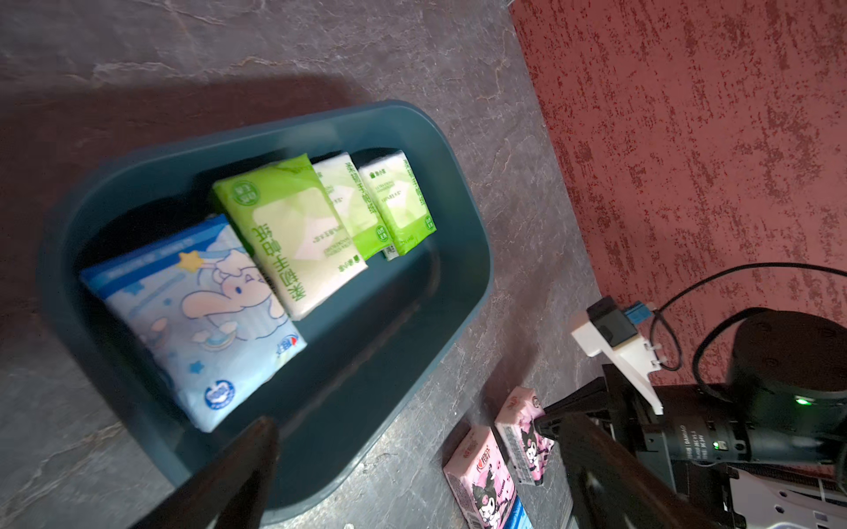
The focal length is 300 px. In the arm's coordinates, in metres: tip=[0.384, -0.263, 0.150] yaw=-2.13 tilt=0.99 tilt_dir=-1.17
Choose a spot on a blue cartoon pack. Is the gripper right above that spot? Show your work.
Blue cartoon pack: at (189, 292)
Going straight down, the gripper lands at: (283, 393)
Offset right in the image ≈ -0.061 m
Offset up in the image ≈ 0.045 m
Image right, in the arm's axes = (cos(yaw), sin(yaw)) = (cos(-2.13), sin(-2.13)) = (-0.531, -0.848)
Image up, in the arm's axes = (-sin(yaw), cos(yaw)) = (0.848, -0.531)
Move = offset right × image right + offset up × image up = -0.061 × (-0.531, -0.848) + 0.045 × (0.848, -0.531) = (0.071, 0.028) m
New position = tip + move = (0.384, -0.263) + (0.071, 0.028) = (0.455, -0.235) m
Distance to move = √(0.071² + 0.028²) = 0.076 m
Lined up (within 0.02 m)? 0.076 ≥ 0.02, so no
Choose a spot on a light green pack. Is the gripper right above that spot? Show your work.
Light green pack: at (275, 201)
Going straight down, the gripper lands at: (283, 393)
Offset right in the image ≈ -0.034 m
Offset up in the image ≈ 0.094 m
Image right, in the arm's axes = (cos(yaw), sin(yaw)) = (cos(-2.13), sin(-2.13)) = (-0.531, -0.848)
Image up, in the arm's axes = (-sin(yaw), cos(yaw)) = (0.848, -0.531)
Move = offset right × image right + offset up × image up = -0.034 × (-0.531, -0.848) + 0.094 × (0.848, -0.531) = (0.098, -0.021) m
New position = tip + move = (0.384, -0.263) + (0.098, -0.021) = (0.482, -0.284) m
Distance to move = √(0.098² + (-0.021)²) = 0.100 m
Lined up (within 0.02 m)? 0.100 ≥ 0.02, so no
